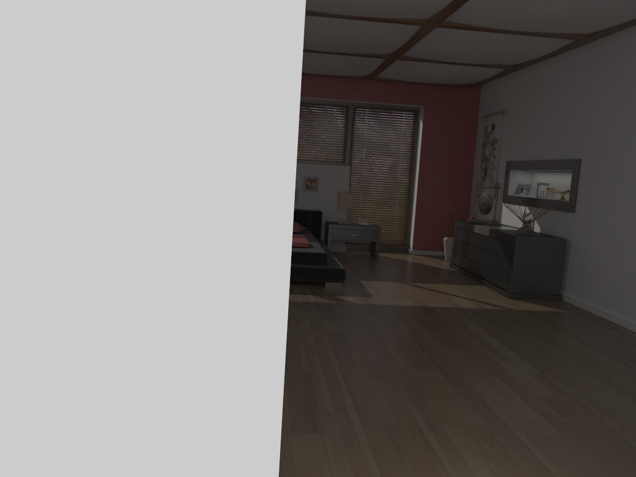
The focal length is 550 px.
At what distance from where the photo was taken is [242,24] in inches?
49.0

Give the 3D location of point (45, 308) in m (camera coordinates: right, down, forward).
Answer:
(-0.63, 0.16, 1.28)

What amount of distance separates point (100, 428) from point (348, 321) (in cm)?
290

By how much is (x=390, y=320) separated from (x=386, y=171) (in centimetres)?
408

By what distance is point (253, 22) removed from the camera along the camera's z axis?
1246 mm

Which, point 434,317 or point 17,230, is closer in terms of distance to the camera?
point 17,230

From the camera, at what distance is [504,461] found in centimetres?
219

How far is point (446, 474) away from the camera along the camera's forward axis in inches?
81.3

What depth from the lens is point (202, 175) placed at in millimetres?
1277

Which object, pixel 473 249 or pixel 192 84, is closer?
pixel 192 84

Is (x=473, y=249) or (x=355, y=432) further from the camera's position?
(x=473, y=249)

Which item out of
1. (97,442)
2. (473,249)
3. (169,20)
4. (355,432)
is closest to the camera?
(169,20)

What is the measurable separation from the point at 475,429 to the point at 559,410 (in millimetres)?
565

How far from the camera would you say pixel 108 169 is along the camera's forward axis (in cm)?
126

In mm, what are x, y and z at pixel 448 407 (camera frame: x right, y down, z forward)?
(635, 820, 2677)

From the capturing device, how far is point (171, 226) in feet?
4.22

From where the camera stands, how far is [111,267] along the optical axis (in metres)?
1.28

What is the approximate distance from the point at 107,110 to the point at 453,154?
7.08 m

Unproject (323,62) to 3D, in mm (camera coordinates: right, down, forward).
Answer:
(60, -2002, 6262)

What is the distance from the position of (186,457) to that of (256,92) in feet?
2.95

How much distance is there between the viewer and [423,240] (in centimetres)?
796

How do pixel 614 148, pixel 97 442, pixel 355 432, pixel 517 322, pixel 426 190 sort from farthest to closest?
pixel 426 190
pixel 614 148
pixel 517 322
pixel 355 432
pixel 97 442

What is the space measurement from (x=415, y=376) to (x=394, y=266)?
3.74 m
